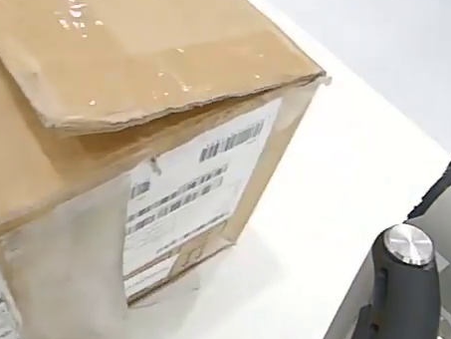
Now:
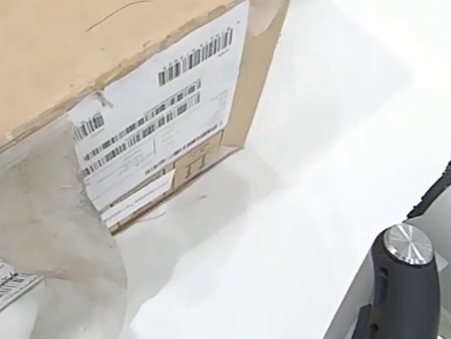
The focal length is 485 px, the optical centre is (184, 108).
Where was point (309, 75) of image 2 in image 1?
[298, 181]
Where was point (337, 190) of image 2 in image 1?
[323, 292]
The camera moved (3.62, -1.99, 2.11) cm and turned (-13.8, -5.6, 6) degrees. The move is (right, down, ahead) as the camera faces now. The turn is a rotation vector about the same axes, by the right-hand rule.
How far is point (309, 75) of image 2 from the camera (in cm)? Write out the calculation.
In image 1: (298, 181)
Lens distortion: small
With the camera's turn undone = (298, 181) rotated by (13.8, 5.6, -6) degrees = (350, 49)
Disparity in x = 350 − 309 = 41 px
Pixels from centre = 350 − 184 = 166 px
Depth = (focal length × move right − pixels from centre × move ahead) / disparity = (485 × 3.62 − 166 × 2.11) / 41 = (1755.7 − 350.26) / 41 = 1405.44 / 41 = 34.3 cm
